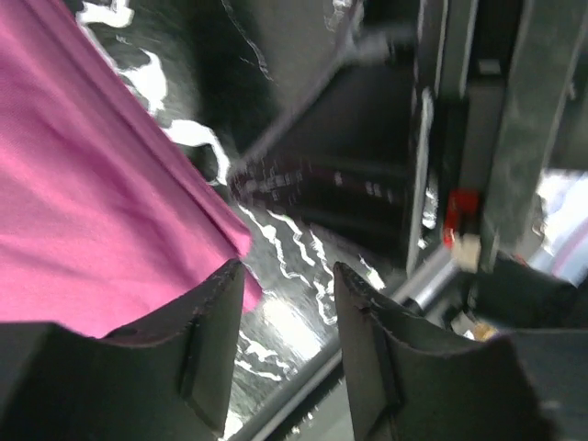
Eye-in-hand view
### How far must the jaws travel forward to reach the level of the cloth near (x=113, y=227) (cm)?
2.2

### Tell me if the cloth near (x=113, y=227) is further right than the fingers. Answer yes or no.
No

